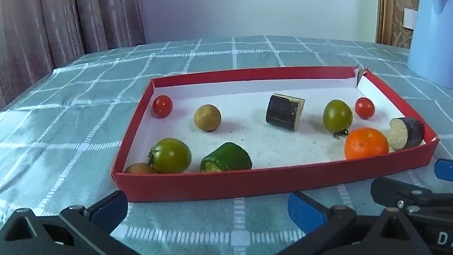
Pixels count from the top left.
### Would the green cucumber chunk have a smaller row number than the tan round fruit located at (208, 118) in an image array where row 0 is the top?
no

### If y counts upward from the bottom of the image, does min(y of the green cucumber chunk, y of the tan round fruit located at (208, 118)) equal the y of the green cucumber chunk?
yes

